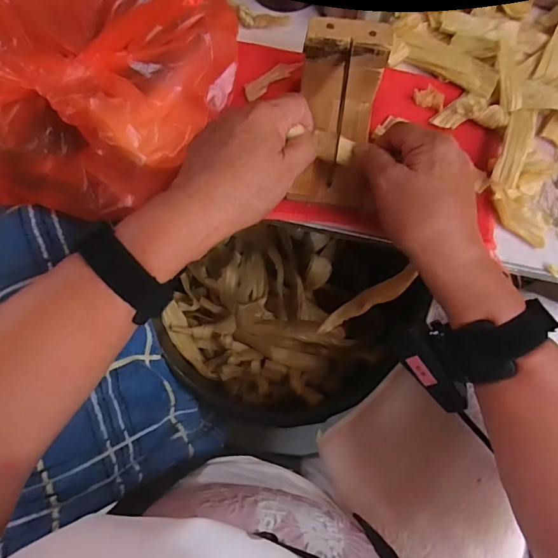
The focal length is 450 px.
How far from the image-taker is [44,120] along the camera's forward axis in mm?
351

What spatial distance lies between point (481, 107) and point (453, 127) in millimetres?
24

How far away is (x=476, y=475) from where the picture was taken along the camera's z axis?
34.3cm

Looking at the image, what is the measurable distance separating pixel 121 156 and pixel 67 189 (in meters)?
0.086

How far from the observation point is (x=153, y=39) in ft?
1.071

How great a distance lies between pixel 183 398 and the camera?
438 millimetres

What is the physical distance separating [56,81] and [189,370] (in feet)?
1.108

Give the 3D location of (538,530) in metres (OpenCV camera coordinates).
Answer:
(0.155, 0.151, 0.266)

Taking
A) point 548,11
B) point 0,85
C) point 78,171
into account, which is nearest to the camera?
point 0,85

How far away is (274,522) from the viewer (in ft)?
0.932

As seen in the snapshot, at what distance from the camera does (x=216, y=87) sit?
0.357 m

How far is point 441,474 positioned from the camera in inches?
13.80

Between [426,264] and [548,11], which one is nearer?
[426,264]

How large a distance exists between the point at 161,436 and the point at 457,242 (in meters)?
0.303

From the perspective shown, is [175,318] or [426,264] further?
[175,318]

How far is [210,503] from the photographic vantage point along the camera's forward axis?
0.294 m

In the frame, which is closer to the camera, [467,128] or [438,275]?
[438,275]

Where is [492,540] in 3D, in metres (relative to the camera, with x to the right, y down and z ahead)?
(0.164, 0.201, 0.342)

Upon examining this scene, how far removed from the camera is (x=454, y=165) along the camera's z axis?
287mm

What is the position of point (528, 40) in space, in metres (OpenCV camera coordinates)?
(0.216, -0.207, 0.386)

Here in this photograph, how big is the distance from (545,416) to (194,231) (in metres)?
0.231

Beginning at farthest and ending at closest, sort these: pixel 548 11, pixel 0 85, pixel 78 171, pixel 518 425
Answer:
pixel 548 11
pixel 78 171
pixel 0 85
pixel 518 425

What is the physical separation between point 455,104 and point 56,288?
33.2cm
